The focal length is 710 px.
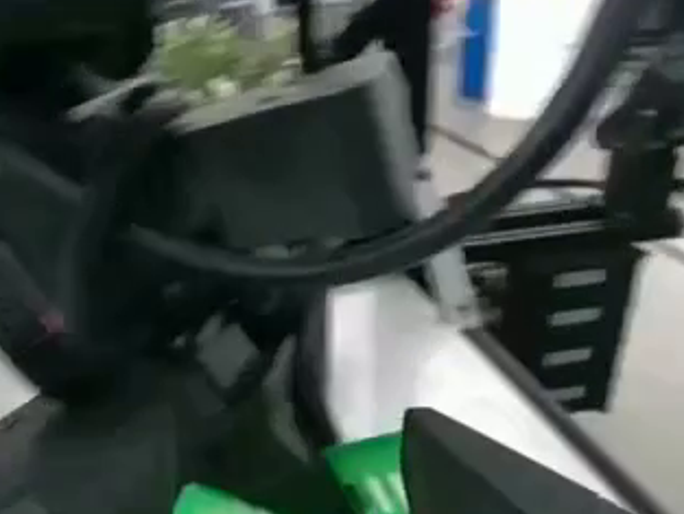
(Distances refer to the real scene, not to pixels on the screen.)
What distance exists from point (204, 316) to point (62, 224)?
0.143ft

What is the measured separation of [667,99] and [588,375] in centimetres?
27.5

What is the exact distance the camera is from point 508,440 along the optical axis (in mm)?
438

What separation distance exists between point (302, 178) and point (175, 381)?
58 millimetres

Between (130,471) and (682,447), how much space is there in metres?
1.850

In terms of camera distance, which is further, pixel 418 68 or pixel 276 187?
pixel 418 68

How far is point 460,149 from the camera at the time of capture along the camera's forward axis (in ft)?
12.045

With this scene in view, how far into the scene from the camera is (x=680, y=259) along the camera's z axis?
2672mm

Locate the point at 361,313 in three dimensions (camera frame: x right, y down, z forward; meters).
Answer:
(0.014, 0.047, 0.585)

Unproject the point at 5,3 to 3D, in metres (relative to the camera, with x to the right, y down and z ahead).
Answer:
(-0.060, -0.045, 0.121)

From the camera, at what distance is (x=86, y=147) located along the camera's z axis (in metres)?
0.162

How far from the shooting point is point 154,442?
0.280ft

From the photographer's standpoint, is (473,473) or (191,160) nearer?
(473,473)

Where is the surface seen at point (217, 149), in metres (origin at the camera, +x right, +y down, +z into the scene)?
(-0.029, -0.025, 0.165)

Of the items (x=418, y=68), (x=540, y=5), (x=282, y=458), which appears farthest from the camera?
(x=540, y=5)

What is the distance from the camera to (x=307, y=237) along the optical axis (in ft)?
0.546

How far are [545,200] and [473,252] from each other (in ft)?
0.446

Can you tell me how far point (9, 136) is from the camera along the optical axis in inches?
6.25

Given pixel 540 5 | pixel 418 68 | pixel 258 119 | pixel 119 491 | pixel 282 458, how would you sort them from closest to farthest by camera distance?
pixel 119 491 → pixel 258 119 → pixel 282 458 → pixel 418 68 → pixel 540 5

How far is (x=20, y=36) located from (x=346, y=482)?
0.148 m

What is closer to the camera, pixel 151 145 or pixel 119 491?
pixel 119 491

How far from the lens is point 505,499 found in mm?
76

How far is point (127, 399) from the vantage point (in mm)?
163
